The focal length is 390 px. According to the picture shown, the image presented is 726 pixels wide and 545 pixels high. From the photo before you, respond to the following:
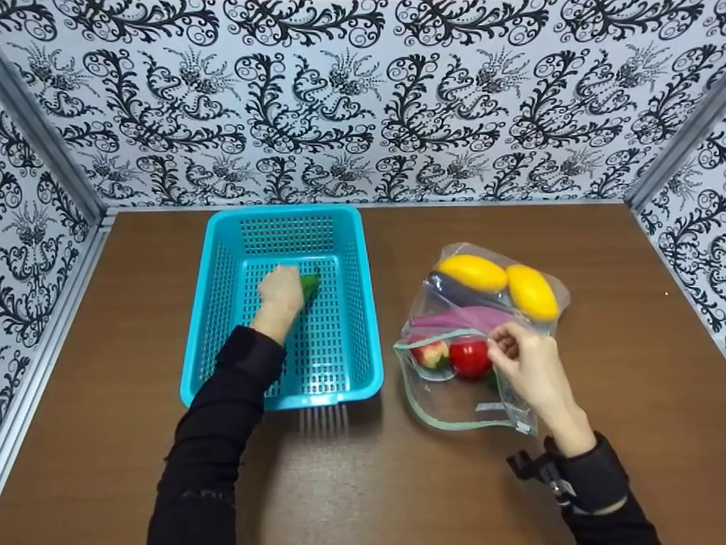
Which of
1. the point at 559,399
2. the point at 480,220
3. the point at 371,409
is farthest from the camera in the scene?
the point at 480,220

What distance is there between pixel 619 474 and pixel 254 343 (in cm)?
40.0

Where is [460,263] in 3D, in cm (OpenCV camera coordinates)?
(17.3, -1.7, 71.6)

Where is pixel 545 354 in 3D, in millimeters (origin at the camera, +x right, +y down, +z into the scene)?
(197, 88, 438)

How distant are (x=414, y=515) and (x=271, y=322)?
1.022 ft

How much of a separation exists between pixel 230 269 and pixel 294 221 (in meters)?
0.143

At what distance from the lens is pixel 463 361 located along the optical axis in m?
0.619

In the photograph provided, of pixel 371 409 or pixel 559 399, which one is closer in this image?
pixel 559 399

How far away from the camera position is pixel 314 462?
55.1 centimetres

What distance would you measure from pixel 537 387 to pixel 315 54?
0.548 metres

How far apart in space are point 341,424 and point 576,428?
309mm

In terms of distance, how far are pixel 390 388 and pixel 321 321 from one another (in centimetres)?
16.1

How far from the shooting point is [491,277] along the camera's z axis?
27.65 inches

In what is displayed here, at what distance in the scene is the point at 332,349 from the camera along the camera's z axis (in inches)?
25.64

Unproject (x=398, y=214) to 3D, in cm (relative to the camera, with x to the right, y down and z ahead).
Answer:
(8.0, -13.2, 91.1)

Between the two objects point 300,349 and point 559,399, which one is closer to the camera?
point 559,399

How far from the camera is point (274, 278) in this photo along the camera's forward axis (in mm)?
540

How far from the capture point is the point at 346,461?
555 mm

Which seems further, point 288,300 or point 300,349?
point 300,349

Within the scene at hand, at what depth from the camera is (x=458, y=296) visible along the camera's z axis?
677 mm

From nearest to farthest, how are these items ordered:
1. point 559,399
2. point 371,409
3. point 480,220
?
point 559,399 < point 371,409 < point 480,220

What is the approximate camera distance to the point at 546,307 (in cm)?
67.5

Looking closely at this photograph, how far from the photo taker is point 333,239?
732mm
